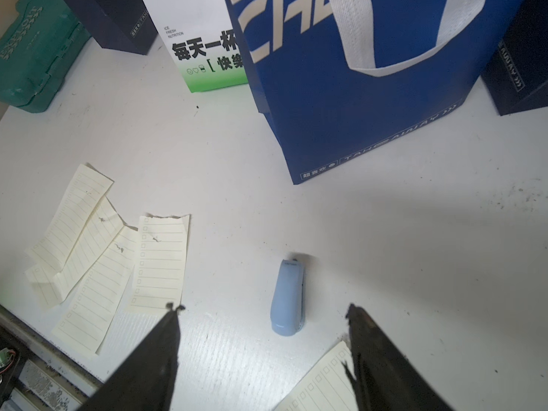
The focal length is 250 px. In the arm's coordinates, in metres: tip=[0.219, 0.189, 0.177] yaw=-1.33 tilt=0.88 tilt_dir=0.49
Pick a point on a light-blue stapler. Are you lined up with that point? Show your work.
Light-blue stapler: pixel (287, 296)
Where the gripper would land if lowered vertically: (308, 304)
Gap right in the picture ≈ -0.015 m
Gap up in the picture ≈ 0.007 m
Picture right, in the arm's axes = (cos(yaw), sin(yaw)) = (cos(-1.33), sin(-1.33)) = (0.238, -0.971)
Picture up, in the arm's axes = (-sin(yaw), cos(yaw)) = (0.971, 0.238)
Move = gap right * picture right + gap up * picture up = -0.015 * (0.238, -0.971) + 0.007 * (0.971, 0.238) = (0.003, 0.016) m
New position = tip + move = (0.219, 0.189) + (0.003, 0.016) = (0.222, 0.205) m
Length of the move = sqrt(0.003^2 + 0.016^2) = 0.016 m
Lined up (within 0.02 m)? 0.016 < 0.02, so yes
